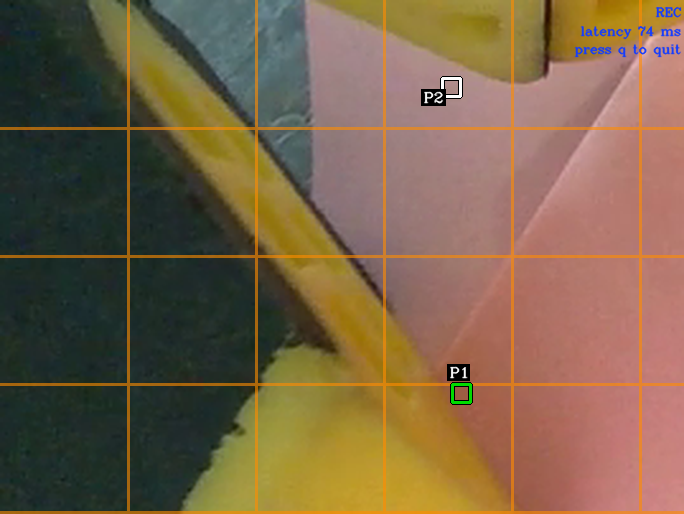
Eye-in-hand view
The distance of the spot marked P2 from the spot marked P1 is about 1.5 inches.
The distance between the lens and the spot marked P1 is 4.2 inches.
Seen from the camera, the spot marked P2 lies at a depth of 4.8 inches.
